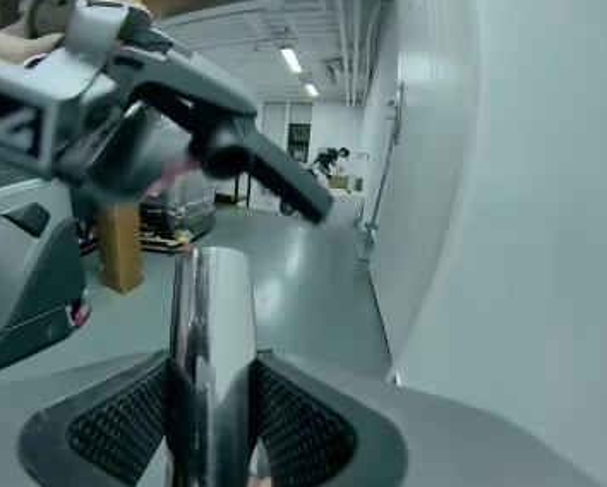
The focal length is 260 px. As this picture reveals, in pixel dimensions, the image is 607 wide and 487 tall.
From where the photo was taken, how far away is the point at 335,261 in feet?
6.721

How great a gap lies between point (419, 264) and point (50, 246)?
1302mm

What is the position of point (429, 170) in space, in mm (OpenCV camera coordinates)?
(467, -250, 932)

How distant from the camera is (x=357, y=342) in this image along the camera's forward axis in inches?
45.29

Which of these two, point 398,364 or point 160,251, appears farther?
point 160,251

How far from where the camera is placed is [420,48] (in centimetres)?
100.9

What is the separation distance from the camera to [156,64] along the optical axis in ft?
0.374

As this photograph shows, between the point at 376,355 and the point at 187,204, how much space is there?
159.3 cm

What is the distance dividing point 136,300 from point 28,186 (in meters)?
0.764

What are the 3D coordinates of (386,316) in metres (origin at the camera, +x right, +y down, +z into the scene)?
(0.387, 0.329, 1.213)

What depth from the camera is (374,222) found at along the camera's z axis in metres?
2.154

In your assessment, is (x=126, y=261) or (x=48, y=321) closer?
(x=48, y=321)

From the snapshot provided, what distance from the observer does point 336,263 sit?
6.605 ft

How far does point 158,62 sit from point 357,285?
1669 mm

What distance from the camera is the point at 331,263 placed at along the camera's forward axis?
1.999m

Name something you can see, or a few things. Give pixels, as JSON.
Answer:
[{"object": "chrome wand", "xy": [208, 307]}]

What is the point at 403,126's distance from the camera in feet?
4.450
